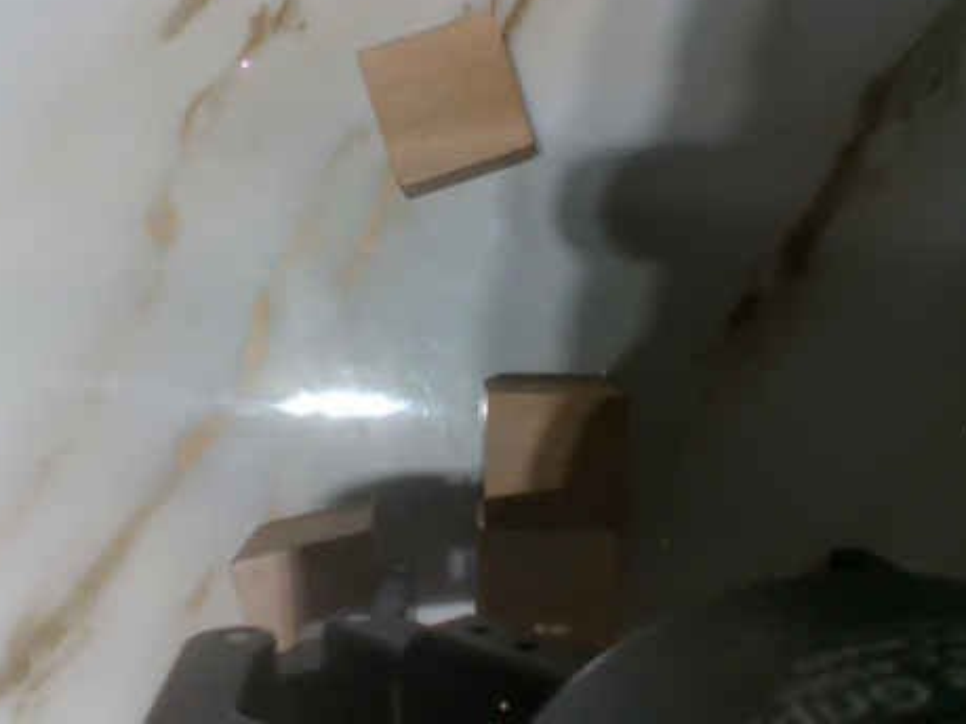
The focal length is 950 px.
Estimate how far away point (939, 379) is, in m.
0.23
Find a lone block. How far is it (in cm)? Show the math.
Pixel: (443, 104)
Endpoints: (379, 127), (517, 81)
Size in pixels = sqrt((517 - 379)^2 + (127 - 81)^2) = 145 px
Actual size: about 3.0 cm
Distance = focal length * actual size / size in pixels = 950 * 3.0 / 145 = 19.7 cm
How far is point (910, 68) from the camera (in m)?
0.23
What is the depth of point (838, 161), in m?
0.23
